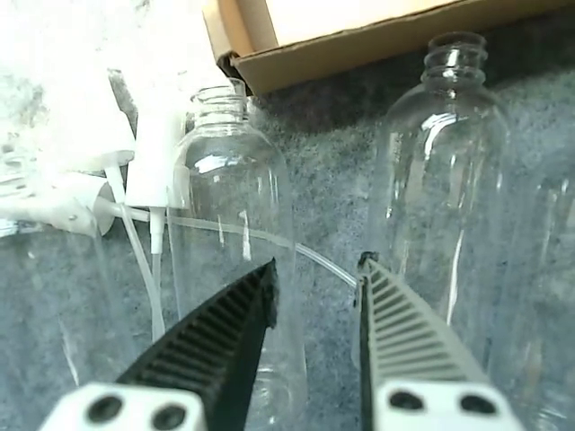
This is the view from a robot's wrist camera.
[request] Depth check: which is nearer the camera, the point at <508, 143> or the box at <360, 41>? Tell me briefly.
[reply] Looks like the box at <360, 41>.
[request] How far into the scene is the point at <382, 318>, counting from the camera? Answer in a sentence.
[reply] It's roughly 10.1 cm from the lens.
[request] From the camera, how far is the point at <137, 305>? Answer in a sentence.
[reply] The point at <137, 305> sits about 16.9 cm away.
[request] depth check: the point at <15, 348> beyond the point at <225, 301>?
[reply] Yes
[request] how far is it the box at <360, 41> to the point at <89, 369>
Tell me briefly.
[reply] Close to 16.6 cm.
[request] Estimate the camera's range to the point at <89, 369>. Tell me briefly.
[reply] Maybe 17.2 cm.
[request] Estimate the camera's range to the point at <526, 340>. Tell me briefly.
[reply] Around 15.2 cm.
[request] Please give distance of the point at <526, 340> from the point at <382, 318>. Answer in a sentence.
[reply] My estimate is 8.7 cm.
